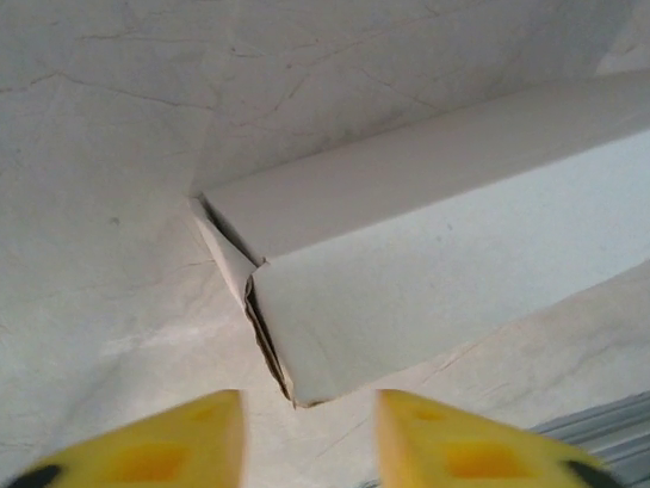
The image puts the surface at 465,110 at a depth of 0.231 meters.
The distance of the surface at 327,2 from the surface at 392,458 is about 0.185 meters.
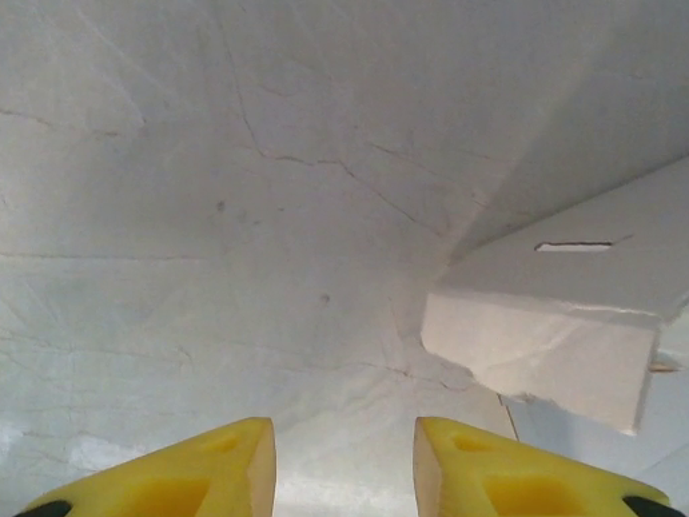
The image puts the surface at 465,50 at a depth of 0.246 meters.
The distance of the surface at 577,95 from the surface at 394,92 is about 0.102 meters.
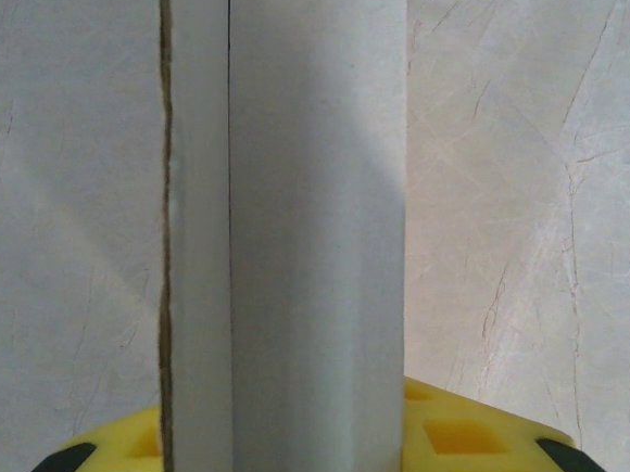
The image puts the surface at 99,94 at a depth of 0.197 meters.
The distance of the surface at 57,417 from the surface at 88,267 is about 0.071 meters.
